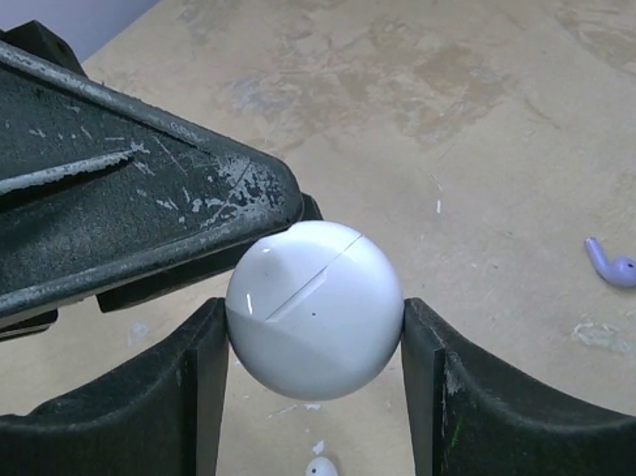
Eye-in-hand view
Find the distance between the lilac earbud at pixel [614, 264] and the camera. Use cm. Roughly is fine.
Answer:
Maybe 25 cm.
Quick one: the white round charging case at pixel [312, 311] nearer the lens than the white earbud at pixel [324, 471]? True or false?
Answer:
true
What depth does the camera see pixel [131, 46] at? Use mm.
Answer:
Its depth is about 535 mm.
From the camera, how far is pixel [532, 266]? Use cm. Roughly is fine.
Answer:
Around 28 cm.
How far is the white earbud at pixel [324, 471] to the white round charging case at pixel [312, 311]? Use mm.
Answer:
Somewhere around 156 mm.
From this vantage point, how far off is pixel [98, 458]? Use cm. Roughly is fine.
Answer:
Around 6 cm.
